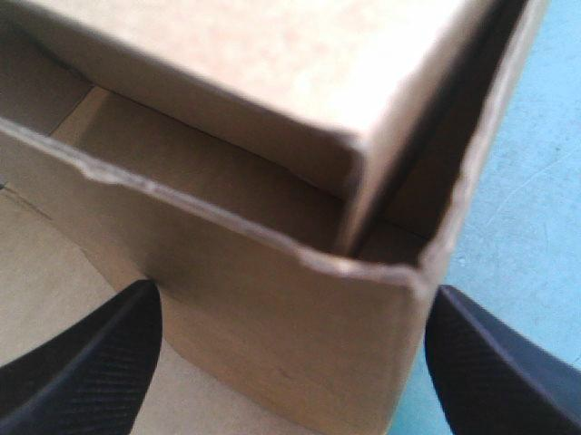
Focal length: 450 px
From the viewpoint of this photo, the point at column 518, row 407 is 7.8 cm away.
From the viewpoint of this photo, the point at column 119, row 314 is 9.8 cm away.
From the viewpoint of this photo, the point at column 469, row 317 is 9.9 cm away.
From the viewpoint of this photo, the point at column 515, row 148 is 26.6 cm away.
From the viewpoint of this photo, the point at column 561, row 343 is 21.4 cm away.
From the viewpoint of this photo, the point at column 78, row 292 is 26.1 cm away.
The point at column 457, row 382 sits 10.3 cm from the camera.
